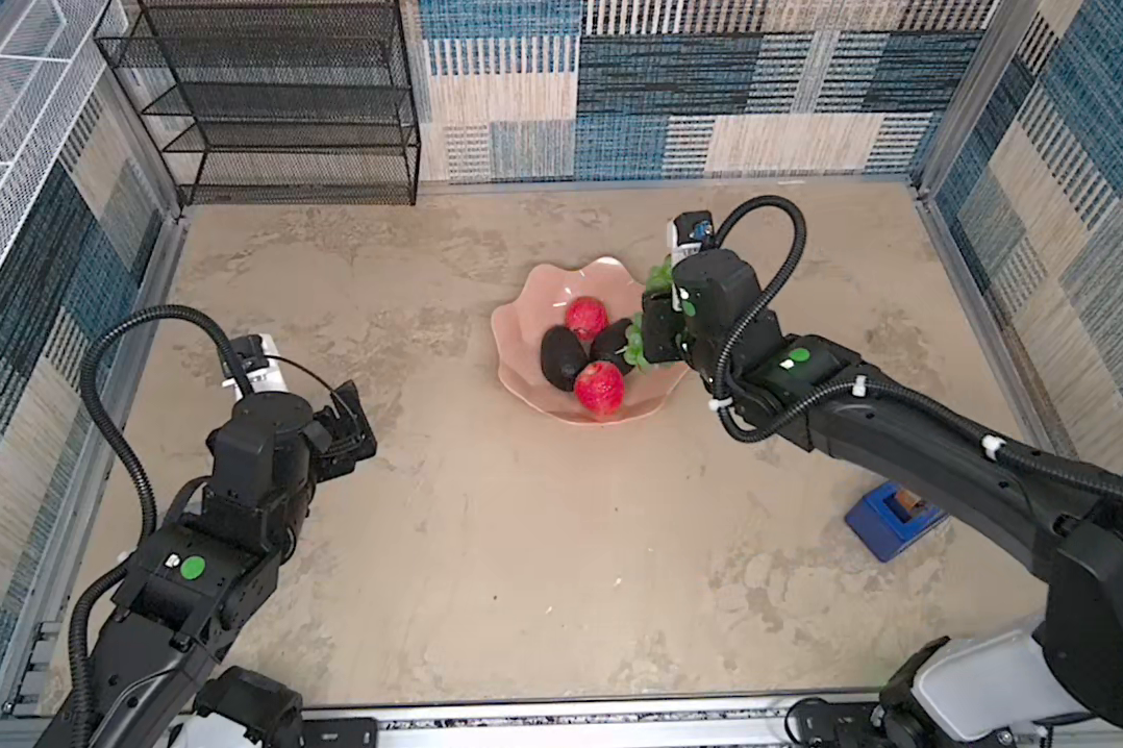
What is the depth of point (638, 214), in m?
1.200
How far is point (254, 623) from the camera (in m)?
0.832
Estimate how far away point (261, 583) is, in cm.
54.2
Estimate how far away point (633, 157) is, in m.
1.244
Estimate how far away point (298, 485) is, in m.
0.585
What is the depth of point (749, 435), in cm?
61.2
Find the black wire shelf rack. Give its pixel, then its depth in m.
(249, 96), 1.141 m
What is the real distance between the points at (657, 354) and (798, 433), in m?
0.191
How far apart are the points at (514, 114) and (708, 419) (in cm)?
66.5
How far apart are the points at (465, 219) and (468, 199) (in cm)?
3.3
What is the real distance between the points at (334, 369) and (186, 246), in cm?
33.8
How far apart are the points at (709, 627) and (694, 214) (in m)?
0.438
